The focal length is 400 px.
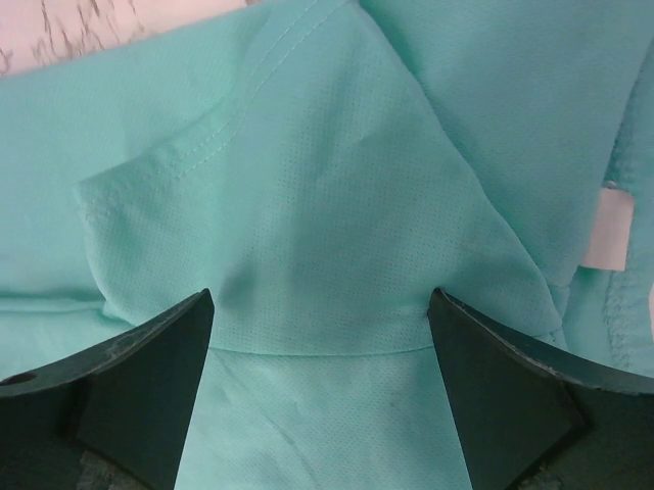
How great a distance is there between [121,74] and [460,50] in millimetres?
140

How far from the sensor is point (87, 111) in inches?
7.14

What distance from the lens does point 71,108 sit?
7.24 inches

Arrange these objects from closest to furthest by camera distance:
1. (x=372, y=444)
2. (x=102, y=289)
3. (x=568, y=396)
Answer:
1. (x=568, y=396)
2. (x=372, y=444)
3. (x=102, y=289)

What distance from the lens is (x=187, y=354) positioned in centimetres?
12.2

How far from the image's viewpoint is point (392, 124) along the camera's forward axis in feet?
0.437

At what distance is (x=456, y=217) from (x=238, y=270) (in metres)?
0.082

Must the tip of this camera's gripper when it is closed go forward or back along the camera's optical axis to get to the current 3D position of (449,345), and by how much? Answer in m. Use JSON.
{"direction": "back", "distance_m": 0.020}

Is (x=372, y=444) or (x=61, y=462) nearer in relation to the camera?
(x=61, y=462)

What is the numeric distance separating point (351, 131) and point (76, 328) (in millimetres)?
171

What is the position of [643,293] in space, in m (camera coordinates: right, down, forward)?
(0.106, 0.016, 0.132)

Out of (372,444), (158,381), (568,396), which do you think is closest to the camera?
(568,396)

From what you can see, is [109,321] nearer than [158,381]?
No

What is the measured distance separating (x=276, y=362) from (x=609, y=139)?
138mm

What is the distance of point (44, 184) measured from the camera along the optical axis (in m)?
0.198

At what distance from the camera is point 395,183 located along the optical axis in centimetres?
13.7

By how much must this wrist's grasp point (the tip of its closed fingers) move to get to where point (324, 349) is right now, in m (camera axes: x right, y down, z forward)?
(0.002, 0.018, 0.002)

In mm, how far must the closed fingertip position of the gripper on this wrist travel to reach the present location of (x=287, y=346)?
22

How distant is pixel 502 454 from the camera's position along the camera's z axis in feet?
0.298

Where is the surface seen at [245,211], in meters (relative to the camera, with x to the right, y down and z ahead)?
(-0.030, -0.013, 0.151)

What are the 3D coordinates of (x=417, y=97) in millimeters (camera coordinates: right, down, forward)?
(30, -49, 131)

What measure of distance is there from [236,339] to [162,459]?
5.7 centimetres

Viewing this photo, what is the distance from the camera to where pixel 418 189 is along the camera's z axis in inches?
5.35

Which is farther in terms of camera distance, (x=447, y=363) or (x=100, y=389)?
(x=447, y=363)

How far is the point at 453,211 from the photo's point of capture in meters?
0.134

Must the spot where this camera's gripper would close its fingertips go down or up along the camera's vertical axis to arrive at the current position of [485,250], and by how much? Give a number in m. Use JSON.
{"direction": "up", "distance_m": 0.019}

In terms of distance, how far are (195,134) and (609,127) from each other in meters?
0.148
